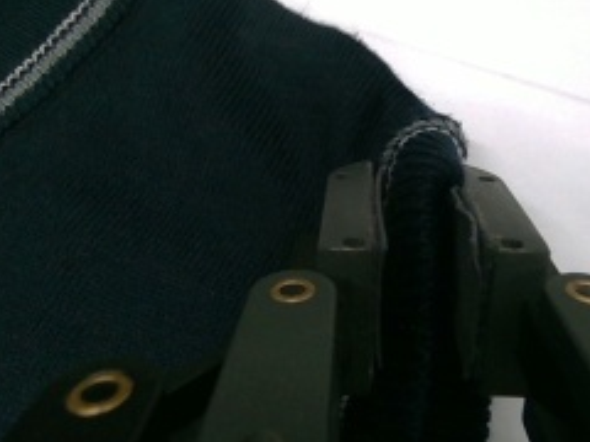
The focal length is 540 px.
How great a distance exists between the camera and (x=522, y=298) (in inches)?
2.84

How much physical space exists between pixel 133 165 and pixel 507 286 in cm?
7.0

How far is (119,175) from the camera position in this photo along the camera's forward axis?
10.3 cm

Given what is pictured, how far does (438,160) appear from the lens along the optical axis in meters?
0.092

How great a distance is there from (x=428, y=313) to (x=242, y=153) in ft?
0.147

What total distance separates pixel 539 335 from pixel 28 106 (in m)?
0.105

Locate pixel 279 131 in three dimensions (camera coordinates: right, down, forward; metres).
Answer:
(-0.003, -0.017, 0.102)

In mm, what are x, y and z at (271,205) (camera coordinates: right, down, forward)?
(-4, -3, 97)

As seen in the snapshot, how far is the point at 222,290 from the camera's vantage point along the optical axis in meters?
0.092

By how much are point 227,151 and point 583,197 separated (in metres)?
0.078

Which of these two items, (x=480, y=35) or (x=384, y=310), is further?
(x=480, y=35)

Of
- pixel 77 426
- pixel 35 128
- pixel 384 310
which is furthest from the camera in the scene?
pixel 35 128

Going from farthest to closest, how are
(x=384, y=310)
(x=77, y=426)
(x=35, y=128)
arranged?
(x=35, y=128) > (x=384, y=310) > (x=77, y=426)

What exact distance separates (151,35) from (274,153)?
0.155 ft

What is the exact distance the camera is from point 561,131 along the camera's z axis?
4.67 inches

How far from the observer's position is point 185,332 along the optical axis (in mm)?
90

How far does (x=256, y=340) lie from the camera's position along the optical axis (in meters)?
0.063

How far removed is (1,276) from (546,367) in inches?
3.48

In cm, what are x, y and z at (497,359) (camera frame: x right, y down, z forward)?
(3.0, 2.0, 7.5)

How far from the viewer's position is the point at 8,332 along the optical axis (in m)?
0.095

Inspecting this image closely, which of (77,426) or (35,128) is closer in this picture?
(77,426)

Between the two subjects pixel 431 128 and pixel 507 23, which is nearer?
pixel 431 128

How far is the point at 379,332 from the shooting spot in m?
0.081
